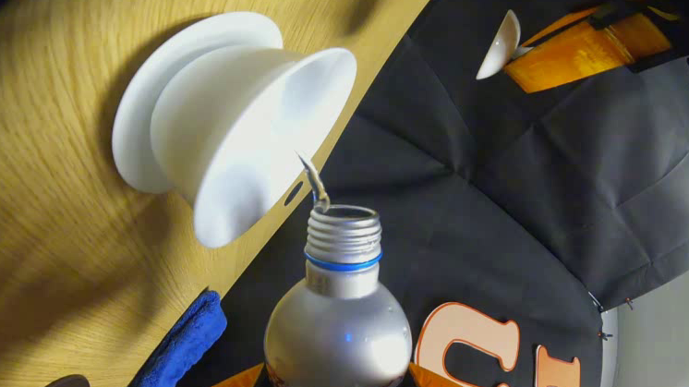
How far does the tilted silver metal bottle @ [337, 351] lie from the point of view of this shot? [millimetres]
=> About 79 millimetres
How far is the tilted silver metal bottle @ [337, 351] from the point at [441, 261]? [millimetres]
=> About 563 millimetres
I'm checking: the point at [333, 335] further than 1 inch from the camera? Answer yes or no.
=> Yes
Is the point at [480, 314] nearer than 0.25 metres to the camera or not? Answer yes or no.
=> No
